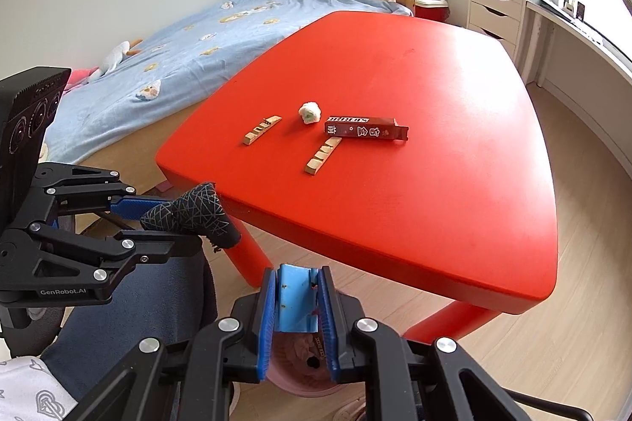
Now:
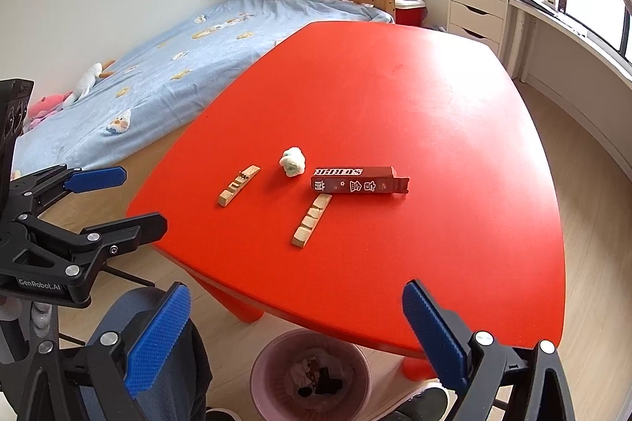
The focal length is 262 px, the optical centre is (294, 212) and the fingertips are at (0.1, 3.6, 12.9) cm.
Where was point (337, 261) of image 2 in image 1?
[343, 186]
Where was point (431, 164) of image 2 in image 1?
[431, 123]
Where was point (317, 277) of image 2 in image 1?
[324, 197]
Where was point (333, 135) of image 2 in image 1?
[346, 96]
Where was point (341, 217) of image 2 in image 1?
[348, 154]
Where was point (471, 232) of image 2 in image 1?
[463, 176]
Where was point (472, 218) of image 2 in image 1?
[464, 166]
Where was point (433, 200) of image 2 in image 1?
[429, 149]
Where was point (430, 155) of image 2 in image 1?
[431, 116]
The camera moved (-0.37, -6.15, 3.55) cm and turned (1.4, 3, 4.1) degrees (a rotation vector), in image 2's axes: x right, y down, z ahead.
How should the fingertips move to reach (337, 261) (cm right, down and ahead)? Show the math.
Same point in image 1: (343, 186)
Lens distortion: small
Without the rotation = (343, 186) rotated by (-1.4, -3, -4.1) degrees = (327, 190)
Shift in y = 190 - 261 = -71 px
Pixels from centre = 190 - 212 = -22 px
Depth = (focal length * move down - pixels from centre * move ahead) / shift = (262 * (-6.15) - (-22) * 3.55) / (-71) = (-1611.3 - (-78.1)) / (-71) = -1533.2 / (-71) = 21.6 cm
Right of the camera ≈ 3.6 cm
Down from the camera ≈ 4.2 cm
Offset = (right, down, depth) - fingertips = (3.6, 4.2, 21.6) - (0.1, 3.6, 12.9) = (3.5, 0.6, 8.7) cm
Would closing now pinch that exact spot? no
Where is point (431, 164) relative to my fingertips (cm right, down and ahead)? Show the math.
Same point in image 1: (431, 123)
Lens distortion: too large to triangulate
Depth by eye ≈ 25.1 cm
Right of the camera ≈ 14.7 cm
Down from the camera ≈ -5.1 cm
Offset = (right, down, depth) - fingertips = (14.7, -5.1, 25.1) - (0.1, 3.6, 12.9) = (14.6, -8.7, 12.2) cm
Would closing now pinch that exact spot? no
